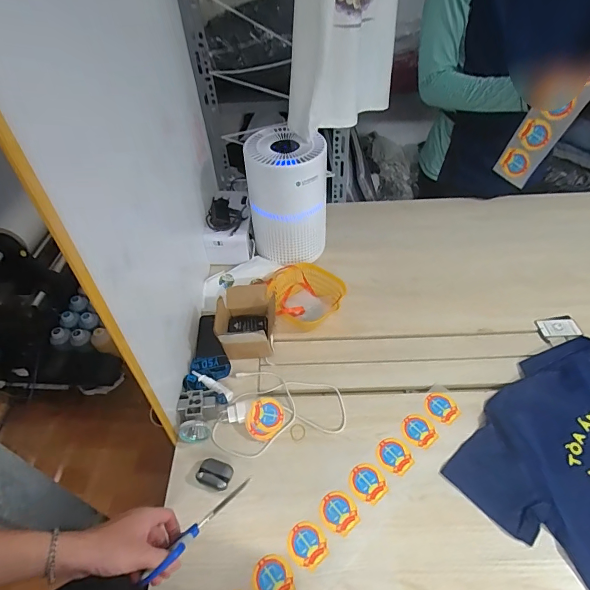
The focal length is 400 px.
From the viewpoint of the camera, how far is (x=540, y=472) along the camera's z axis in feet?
2.35

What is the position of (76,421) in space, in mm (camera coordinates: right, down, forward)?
(-935, 542, 1703)

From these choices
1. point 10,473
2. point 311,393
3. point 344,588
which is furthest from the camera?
point 311,393

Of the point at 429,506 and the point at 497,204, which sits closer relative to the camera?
the point at 429,506

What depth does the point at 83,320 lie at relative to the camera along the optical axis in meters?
1.74

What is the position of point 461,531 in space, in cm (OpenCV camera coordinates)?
(27.9, 39.5, 66.4)

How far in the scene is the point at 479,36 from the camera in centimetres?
107.6

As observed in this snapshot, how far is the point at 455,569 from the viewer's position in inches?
24.63

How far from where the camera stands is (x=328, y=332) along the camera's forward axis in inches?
37.33

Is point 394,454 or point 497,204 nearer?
point 394,454

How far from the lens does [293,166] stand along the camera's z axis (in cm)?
87.3

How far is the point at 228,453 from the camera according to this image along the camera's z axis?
2.479 ft

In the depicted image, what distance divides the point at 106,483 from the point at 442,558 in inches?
57.53

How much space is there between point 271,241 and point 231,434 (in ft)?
1.61

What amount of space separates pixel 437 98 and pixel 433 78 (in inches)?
2.40

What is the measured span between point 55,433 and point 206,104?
1.48 m

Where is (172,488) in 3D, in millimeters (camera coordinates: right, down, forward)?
(-223, 352, 724)

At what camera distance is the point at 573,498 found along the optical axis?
689 millimetres

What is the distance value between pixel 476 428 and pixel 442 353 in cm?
18.2

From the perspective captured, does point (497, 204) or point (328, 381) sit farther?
point (497, 204)

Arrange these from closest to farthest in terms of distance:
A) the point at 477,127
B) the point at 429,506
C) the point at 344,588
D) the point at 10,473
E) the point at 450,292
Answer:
the point at 10,473, the point at 344,588, the point at 429,506, the point at 450,292, the point at 477,127

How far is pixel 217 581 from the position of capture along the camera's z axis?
2.059 ft

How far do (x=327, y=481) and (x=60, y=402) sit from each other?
4.804ft
